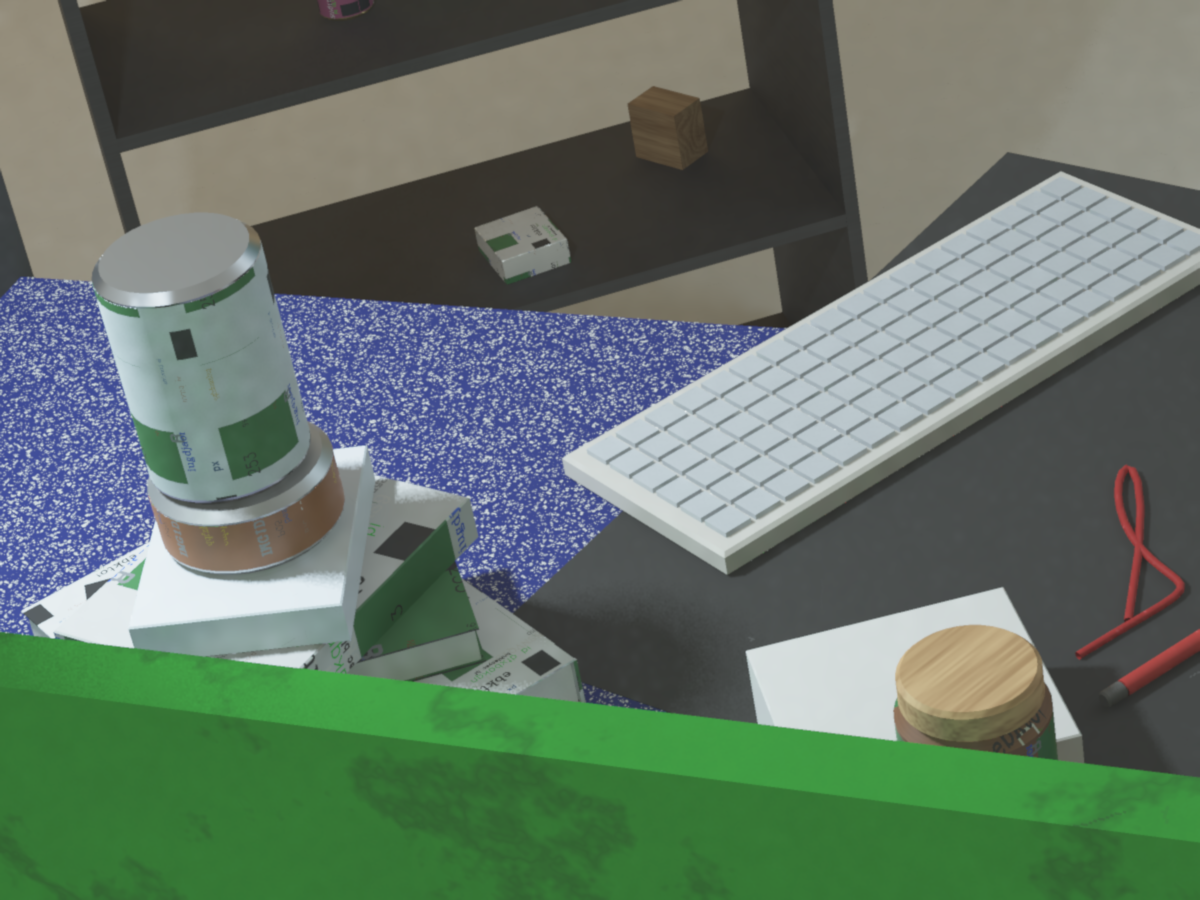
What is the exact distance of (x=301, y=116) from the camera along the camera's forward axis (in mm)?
3969

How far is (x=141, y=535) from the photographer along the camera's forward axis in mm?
1534

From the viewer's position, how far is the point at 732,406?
4.967ft

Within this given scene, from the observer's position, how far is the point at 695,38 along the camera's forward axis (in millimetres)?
3974

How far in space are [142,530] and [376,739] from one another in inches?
34.06

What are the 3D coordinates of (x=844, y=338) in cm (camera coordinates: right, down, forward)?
(12.8, -5.8, 155.1)

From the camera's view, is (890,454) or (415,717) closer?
(415,717)

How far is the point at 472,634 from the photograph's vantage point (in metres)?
1.335

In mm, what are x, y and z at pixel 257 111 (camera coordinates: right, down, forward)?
(-313, -309, 2704)

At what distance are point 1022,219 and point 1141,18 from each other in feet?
7.508

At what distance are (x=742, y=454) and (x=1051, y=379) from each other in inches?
6.70

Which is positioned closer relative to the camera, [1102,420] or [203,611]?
[203,611]

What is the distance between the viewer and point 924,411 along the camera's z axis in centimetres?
148.5

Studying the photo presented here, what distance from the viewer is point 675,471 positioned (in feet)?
4.851

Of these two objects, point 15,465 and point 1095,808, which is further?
point 15,465

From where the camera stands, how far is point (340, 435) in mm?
1582

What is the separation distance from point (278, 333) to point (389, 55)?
1.484 m

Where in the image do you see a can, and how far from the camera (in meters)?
(202, 357), 1.256 meters
